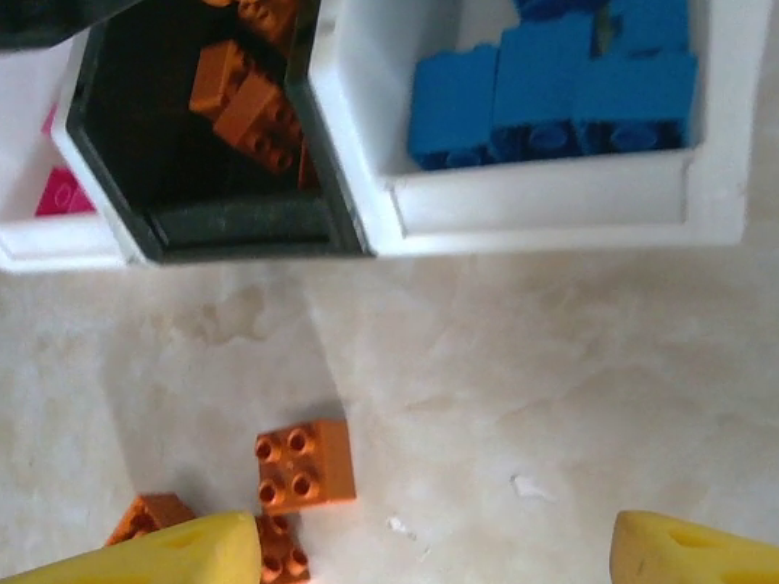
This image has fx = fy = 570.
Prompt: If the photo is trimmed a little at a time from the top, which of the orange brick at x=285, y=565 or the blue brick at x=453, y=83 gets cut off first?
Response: the blue brick

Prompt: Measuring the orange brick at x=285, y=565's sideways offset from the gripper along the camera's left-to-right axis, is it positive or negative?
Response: negative

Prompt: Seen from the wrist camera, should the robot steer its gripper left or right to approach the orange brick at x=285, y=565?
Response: left

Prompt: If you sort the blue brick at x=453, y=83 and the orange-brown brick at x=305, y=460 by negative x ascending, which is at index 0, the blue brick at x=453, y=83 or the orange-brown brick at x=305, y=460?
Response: the blue brick

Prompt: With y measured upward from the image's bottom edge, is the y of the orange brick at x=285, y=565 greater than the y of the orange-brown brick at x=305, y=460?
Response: no

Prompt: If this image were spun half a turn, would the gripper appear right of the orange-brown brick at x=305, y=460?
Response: no

